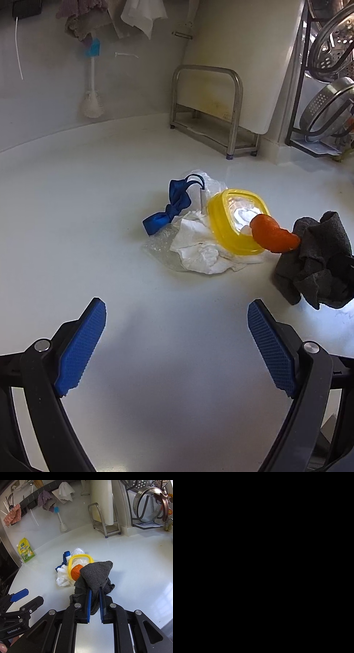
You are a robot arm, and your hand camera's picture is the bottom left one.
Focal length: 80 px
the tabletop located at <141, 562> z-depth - 182 mm
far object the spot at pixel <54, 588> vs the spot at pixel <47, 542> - The spot at pixel <47, 542>
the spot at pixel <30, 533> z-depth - 450 mm
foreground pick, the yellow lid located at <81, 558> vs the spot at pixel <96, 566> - The spot at pixel <96, 566>
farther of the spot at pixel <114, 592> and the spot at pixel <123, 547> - The spot at pixel <123, 547>
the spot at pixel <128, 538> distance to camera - 290 mm
